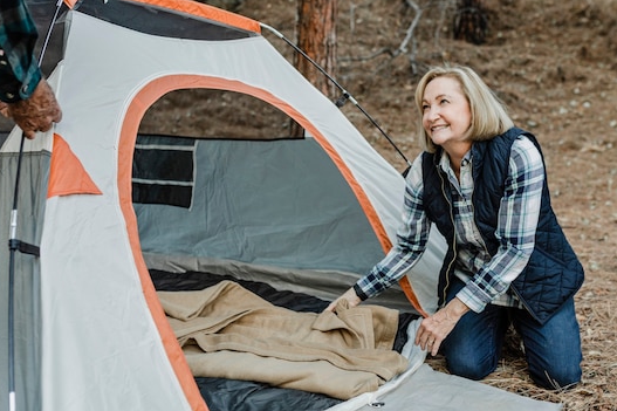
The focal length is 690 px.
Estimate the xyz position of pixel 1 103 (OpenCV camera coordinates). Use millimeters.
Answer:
(-871, -289, 1950)

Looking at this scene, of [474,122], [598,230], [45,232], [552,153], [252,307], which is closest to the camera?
[45,232]

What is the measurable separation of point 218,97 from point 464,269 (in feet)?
13.5

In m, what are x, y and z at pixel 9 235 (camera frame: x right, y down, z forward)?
(-0.80, 0.08, 1.85)

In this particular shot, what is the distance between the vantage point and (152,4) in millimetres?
2586

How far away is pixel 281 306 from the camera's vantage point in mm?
3060

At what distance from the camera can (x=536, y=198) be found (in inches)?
87.7

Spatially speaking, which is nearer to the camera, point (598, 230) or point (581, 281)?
point (581, 281)

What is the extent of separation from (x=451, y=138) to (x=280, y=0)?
5.52 m

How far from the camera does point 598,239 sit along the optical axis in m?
3.99

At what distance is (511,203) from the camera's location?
223 centimetres

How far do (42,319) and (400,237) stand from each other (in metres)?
1.33

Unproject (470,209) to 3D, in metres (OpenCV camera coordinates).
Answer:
(0.56, 0.01, 2.35)

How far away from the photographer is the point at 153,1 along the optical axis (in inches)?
102

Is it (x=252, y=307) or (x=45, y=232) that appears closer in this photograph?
(x=45, y=232)

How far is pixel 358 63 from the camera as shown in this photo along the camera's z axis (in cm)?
665

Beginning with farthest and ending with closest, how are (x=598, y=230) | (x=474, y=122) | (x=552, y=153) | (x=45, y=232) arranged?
1. (x=552, y=153)
2. (x=598, y=230)
3. (x=474, y=122)
4. (x=45, y=232)

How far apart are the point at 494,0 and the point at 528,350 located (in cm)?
597

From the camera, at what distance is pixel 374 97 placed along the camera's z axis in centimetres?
628

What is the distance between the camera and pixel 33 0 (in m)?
2.24

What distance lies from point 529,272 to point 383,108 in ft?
13.1

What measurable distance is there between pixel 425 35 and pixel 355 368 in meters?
5.34

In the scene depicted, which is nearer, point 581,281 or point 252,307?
point 581,281
